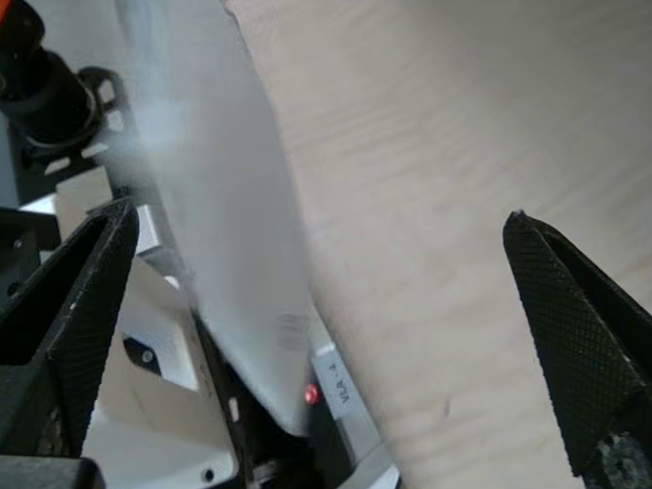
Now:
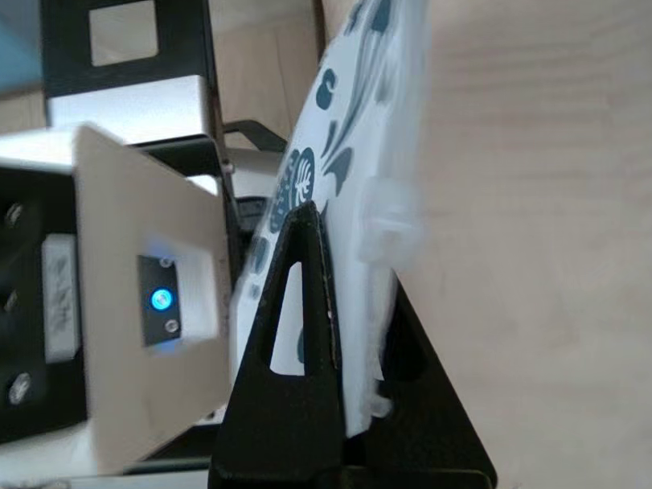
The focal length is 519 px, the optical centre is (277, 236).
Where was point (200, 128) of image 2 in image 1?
[157, 241]
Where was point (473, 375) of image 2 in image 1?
[390, 324]
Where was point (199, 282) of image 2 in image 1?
[176, 353]
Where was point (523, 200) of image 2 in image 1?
[386, 194]
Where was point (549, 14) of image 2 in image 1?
[365, 81]
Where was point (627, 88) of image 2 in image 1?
[428, 108]
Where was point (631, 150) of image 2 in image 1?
[445, 143]
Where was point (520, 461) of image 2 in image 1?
[446, 377]
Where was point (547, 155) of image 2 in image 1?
[392, 162]
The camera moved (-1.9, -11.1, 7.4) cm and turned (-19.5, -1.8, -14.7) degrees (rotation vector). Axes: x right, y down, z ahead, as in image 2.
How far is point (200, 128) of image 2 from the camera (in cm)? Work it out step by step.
Same point in image 1: (157, 241)
Lens distortion: small
Without the rotation = (157, 241) rotated by (19.5, 1.8, 14.7) degrees = (193, 29)
Shift in y = 29 - 128 = -99 px
Pixels from centre = 29 - 236 = -207 px
Depth = (focal length * move down - pixels from centre * move ahead) / shift = (519 * (-11.1) - (-207) * 7.4) / (-99) = (-5760.9 - (-1531.8)) / (-99) = -4229.1 / (-99) = 42.7 cm
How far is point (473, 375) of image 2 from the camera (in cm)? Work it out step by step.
Same point in image 1: (390, 324)
Lens distortion: small
Without the rotation = (390, 324) rotated by (19.5, 1.8, 14.7) degrees = (403, 176)
Shift in y = 176 - 375 = -199 px
Pixels from centre = 176 - 236 = -60 px
Depth = (focal length * move down - pixels from centre * move ahead) / shift = (519 * (-11.1) - (-60) * 7.4) / (-199) = (-5760.9 - (-444)) / (-199) = -5316.9 / (-199) = 26.7 cm
